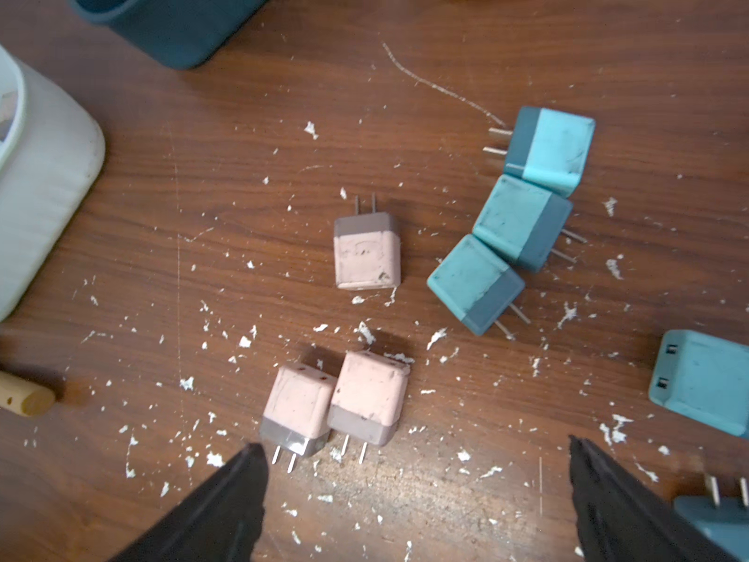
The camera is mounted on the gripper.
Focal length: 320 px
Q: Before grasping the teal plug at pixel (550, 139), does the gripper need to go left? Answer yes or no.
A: No
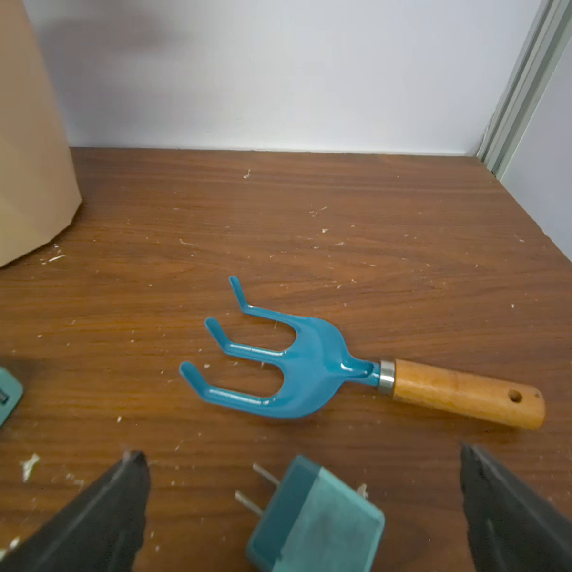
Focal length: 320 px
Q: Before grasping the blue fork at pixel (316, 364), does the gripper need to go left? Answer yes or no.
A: No
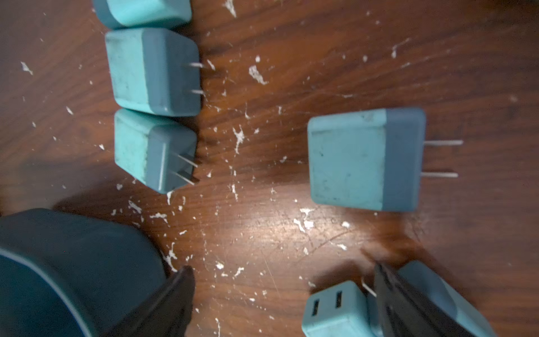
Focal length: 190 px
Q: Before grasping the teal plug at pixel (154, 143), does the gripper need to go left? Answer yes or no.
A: Yes
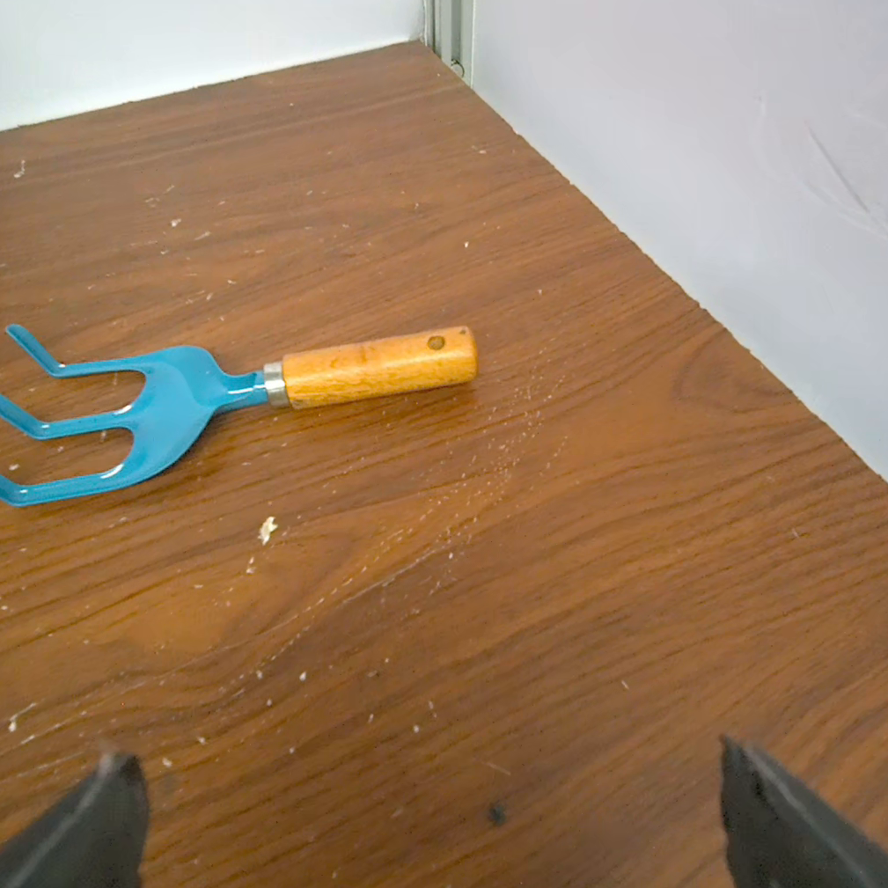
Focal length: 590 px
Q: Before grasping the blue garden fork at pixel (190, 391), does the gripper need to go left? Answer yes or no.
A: Yes
